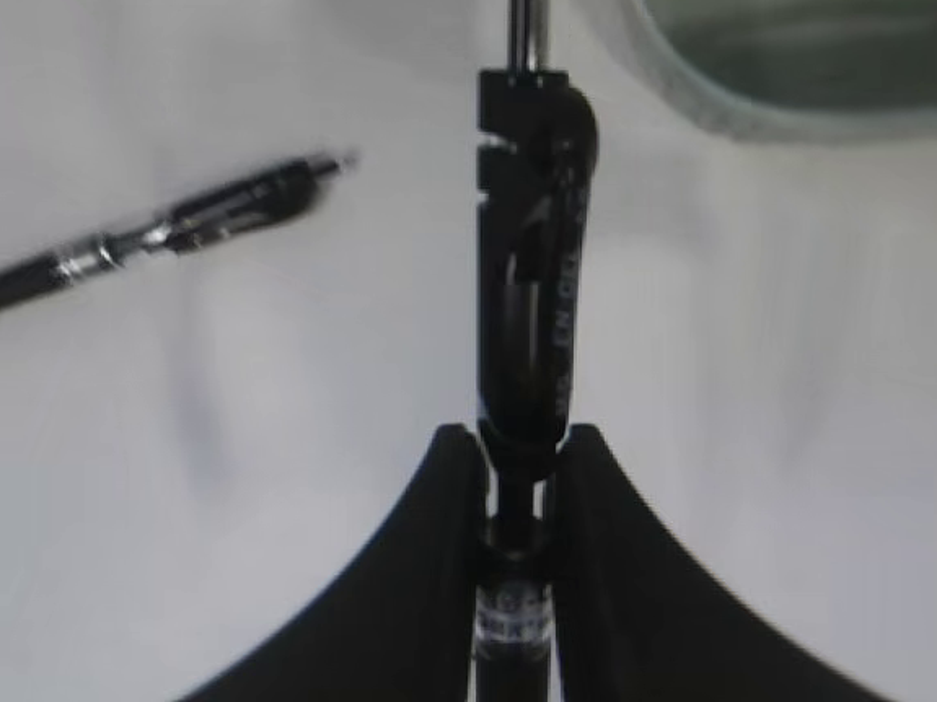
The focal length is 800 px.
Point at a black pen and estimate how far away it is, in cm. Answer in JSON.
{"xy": [276, 196], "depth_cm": 24.0}
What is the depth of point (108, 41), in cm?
25.3
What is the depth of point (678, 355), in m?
0.24
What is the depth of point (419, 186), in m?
0.24
